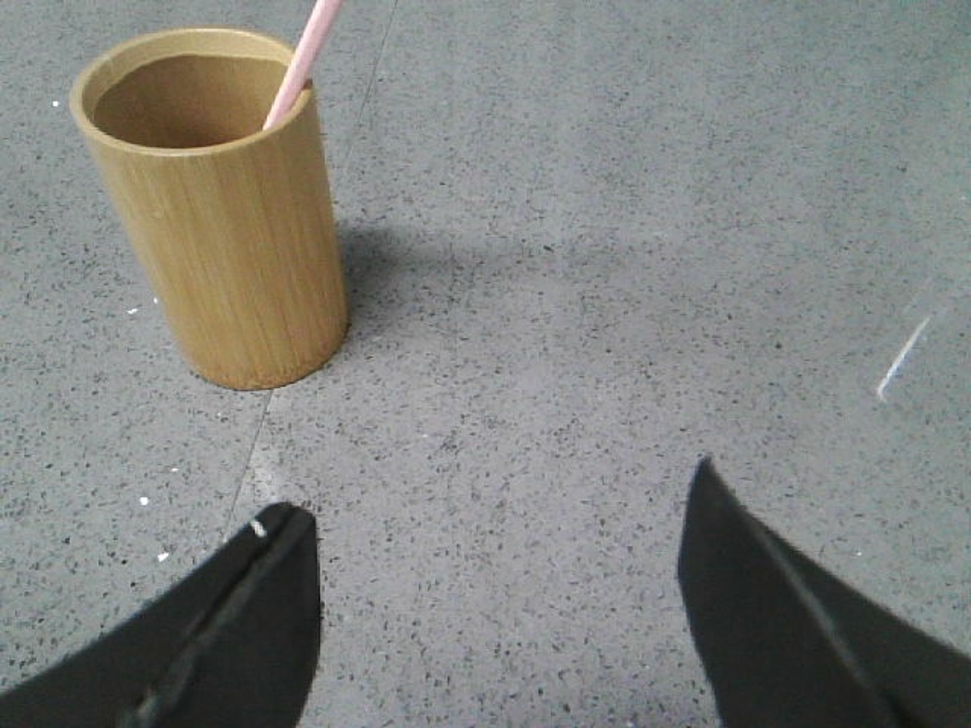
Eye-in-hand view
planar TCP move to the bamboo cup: 9 centimeters left and 3 centimeters up
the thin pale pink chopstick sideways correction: 6 centimeters left
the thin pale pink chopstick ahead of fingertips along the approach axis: 18 centimeters
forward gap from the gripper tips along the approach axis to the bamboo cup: 16 centimeters
